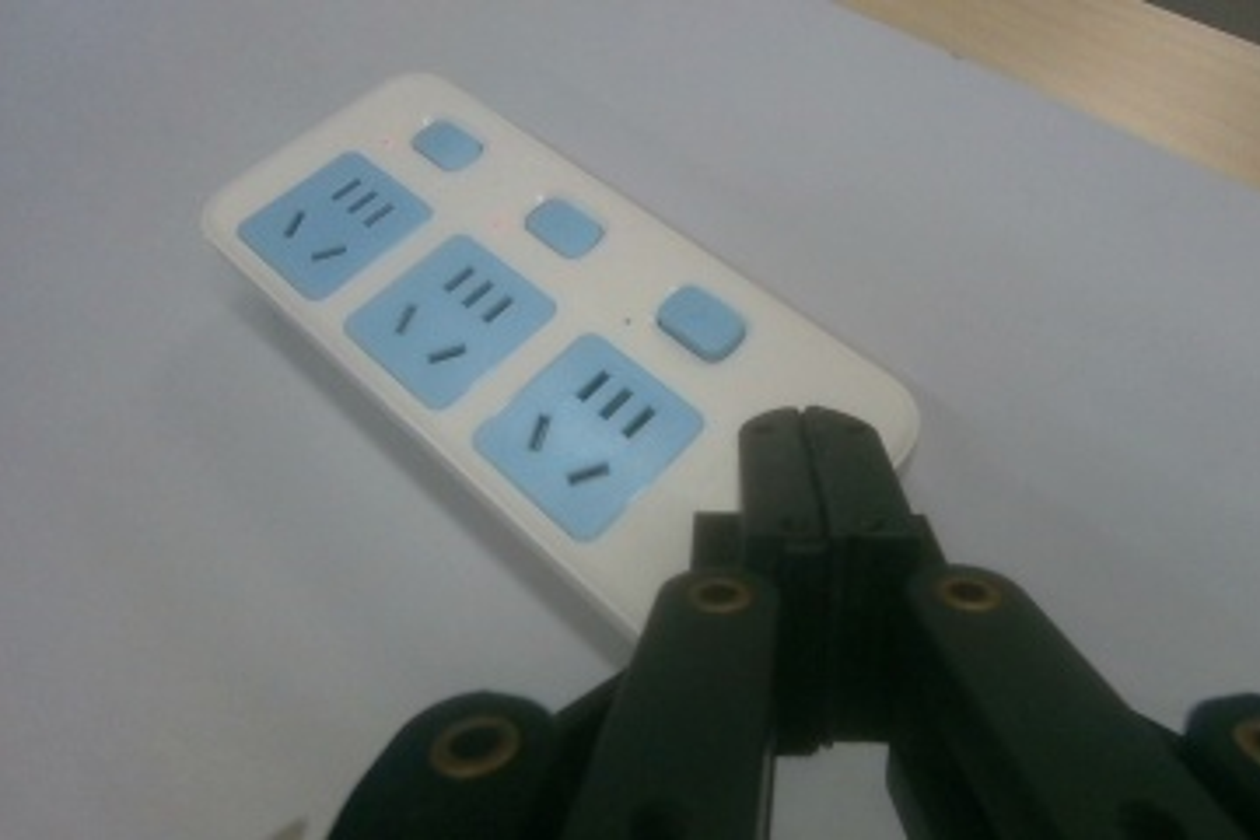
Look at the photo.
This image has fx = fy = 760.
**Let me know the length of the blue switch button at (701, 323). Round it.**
2 cm

